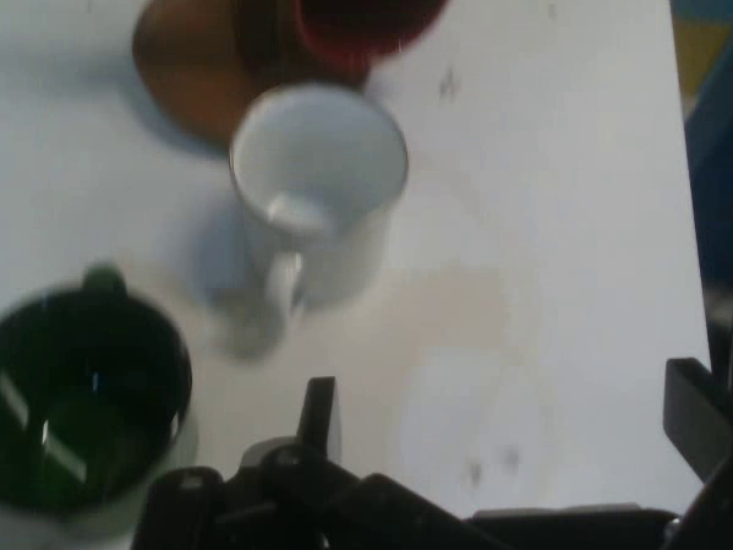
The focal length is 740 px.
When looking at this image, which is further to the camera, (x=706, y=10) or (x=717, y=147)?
(x=706, y=10)

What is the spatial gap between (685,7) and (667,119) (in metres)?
0.750

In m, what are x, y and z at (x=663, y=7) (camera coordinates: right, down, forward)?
(0.214, -0.193, 0.537)

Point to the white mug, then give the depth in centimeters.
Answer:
(319, 189), 41.4 centimeters

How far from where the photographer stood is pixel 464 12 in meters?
0.517

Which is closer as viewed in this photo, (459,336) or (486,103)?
(459,336)

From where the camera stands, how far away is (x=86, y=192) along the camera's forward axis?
419 millimetres

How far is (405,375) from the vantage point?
383mm

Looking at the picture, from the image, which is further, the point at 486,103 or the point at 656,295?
the point at 486,103

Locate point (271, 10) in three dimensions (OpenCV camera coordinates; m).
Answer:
(-0.054, -0.150, 0.421)

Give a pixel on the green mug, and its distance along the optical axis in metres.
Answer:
(75, 403), 0.354 metres

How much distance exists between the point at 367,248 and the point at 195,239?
0.107m

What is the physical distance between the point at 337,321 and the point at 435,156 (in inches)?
5.07

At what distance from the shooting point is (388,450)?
0.364m

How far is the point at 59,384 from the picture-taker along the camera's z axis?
34.8 cm

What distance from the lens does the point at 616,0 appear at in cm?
53.6

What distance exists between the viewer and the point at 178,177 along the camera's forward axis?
430 mm

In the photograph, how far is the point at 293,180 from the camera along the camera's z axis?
0.406 meters

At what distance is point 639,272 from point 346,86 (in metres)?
0.207
